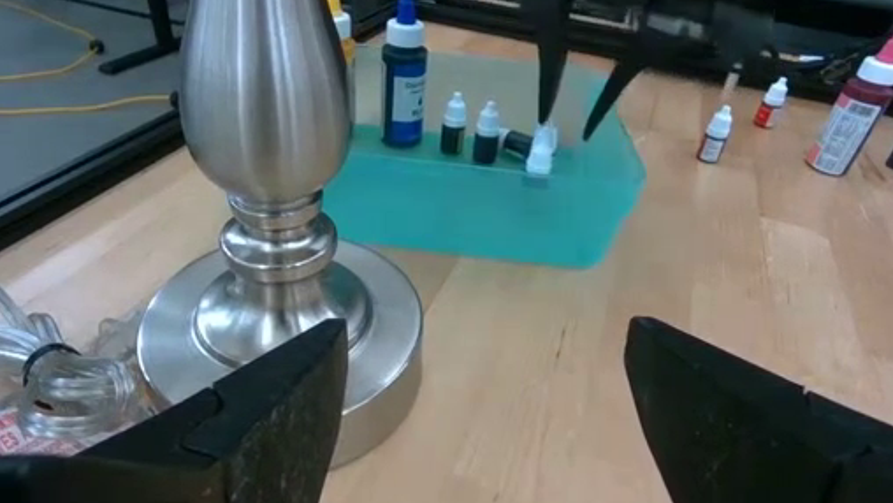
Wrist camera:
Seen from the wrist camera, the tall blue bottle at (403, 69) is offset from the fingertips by 0.040 meters to the left.
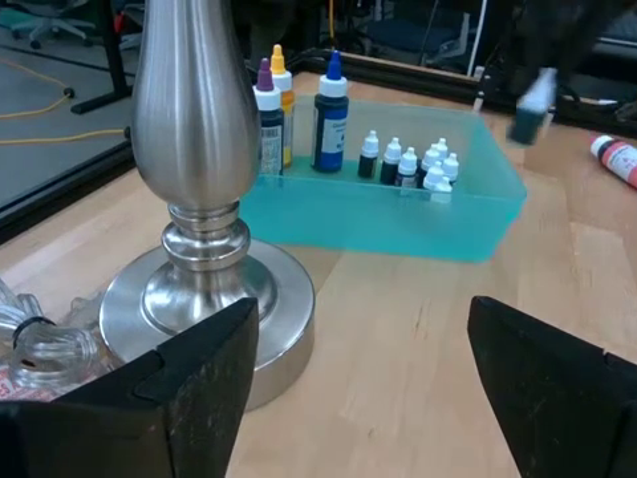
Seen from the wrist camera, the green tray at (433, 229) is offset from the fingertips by 0.071 meters to the right.
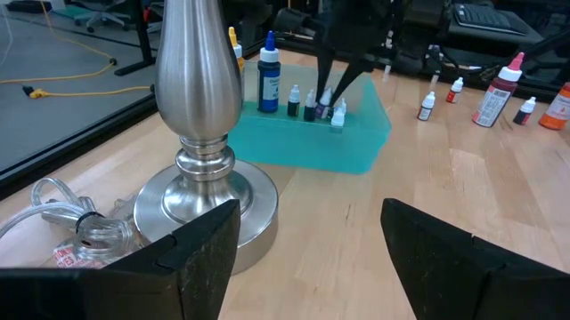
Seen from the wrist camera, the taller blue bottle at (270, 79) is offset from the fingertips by 0.037 meters to the left.
